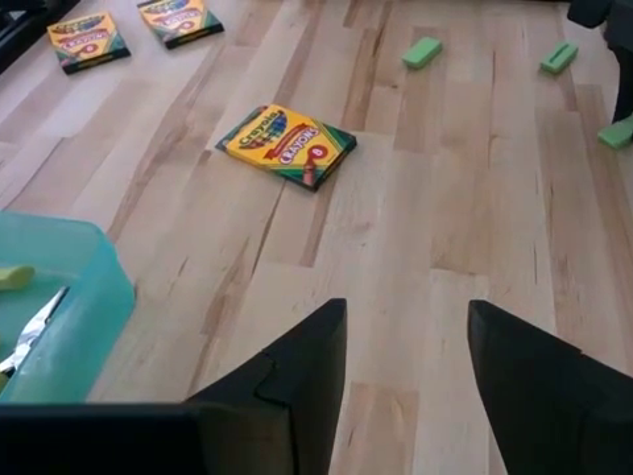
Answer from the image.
[request] Which one is closer to the fingertips here, the flat yellow crayon box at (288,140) or the teal plastic tray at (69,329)?
Options: the flat yellow crayon box | the teal plastic tray
[reply] the teal plastic tray
